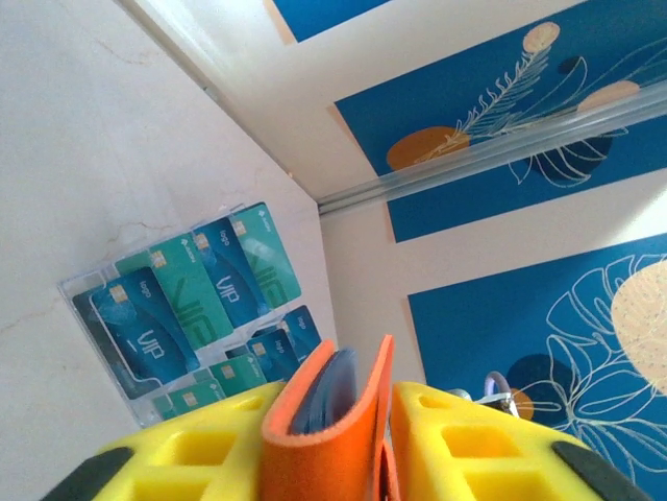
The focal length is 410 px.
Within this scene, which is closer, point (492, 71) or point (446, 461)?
point (446, 461)

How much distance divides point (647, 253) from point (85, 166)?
0.811 m

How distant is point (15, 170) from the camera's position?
0.262m

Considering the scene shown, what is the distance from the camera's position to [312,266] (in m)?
0.716

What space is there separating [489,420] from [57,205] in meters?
0.313

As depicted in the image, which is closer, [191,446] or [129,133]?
[191,446]

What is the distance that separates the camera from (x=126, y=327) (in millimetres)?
285

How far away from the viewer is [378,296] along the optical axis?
816 mm

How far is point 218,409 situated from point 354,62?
58.0 cm

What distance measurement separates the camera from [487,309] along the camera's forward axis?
0.741m

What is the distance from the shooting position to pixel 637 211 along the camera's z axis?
27.80 inches

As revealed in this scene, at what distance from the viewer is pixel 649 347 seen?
640 mm

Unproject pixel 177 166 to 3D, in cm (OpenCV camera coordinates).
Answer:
(-16.4, -8.7, 42.9)

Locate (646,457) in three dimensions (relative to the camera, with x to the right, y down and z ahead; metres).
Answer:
(0.462, 0.307, 0.601)

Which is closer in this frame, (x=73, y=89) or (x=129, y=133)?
(x=73, y=89)

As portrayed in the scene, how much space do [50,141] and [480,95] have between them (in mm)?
622

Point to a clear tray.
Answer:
(78, 287)

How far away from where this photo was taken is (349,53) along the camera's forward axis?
55.9 centimetres
